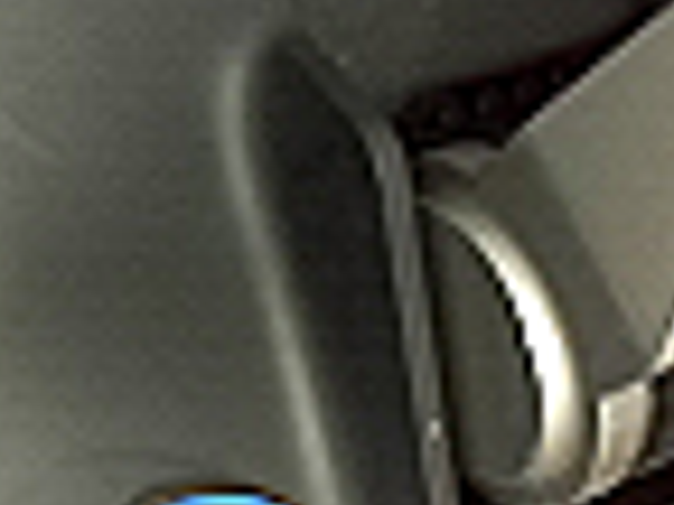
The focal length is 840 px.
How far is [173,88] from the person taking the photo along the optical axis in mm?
278

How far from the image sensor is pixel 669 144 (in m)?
0.215

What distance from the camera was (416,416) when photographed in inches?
11.29

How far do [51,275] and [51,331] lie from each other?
0.72 inches

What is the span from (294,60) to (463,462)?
0.149 metres

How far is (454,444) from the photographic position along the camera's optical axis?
0.298m

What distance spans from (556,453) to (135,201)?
6.00 inches

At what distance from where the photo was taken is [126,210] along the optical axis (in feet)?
0.891

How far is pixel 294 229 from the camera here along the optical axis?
0.941 feet

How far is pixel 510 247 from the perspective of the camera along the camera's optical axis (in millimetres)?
252

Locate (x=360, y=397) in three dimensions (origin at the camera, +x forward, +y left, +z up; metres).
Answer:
(0.296, -0.008, -0.051)

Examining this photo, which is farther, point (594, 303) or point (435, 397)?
point (435, 397)

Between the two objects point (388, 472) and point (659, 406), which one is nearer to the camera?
point (659, 406)

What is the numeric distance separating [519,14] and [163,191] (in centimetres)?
18.3

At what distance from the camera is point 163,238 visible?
0.277 metres

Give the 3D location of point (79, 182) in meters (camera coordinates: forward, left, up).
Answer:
(0.265, 0.083, 0.023)

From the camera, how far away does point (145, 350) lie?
275mm

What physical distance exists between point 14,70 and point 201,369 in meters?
0.116

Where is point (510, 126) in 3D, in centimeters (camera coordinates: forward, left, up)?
(37.4, -7.1, 5.3)
